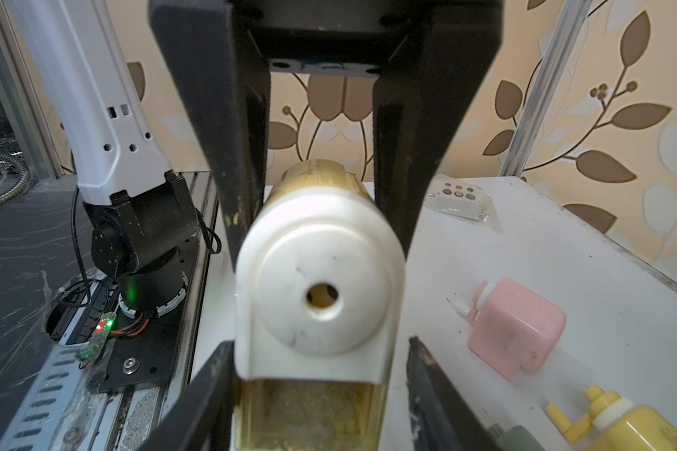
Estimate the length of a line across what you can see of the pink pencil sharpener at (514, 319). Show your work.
Physical span: about 8.8 cm
Edges: (489, 364), (531, 291)
Span in pixels = sqrt((531 - 489)^2 + (364 - 291)^2) = 84 px
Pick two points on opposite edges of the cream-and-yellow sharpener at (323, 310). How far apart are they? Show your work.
Physical span: about 4.3 cm
Edges: (236, 309), (399, 311)
Span in pixels = sqrt((399 - 236)^2 + (311 - 309)^2) = 163 px
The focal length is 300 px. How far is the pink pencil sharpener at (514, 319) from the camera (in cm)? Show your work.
Depth = focal length * physical span / span in pixels = 300 * 8.8 / 84 = 31.4 cm
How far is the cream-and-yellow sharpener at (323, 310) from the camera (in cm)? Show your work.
Depth = focal length * physical span / span in pixels = 300 * 4.3 / 163 = 7.9 cm
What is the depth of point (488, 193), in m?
0.66
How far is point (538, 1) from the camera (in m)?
0.62
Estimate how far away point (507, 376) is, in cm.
31.6
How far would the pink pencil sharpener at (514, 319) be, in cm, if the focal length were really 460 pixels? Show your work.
Depth = focal length * physical span / span in pixels = 460 * 8.8 / 84 = 48.2 cm
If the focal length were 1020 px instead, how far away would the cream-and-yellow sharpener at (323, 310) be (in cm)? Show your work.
Depth = focal length * physical span / span in pixels = 1020 * 4.3 / 163 = 26.9 cm
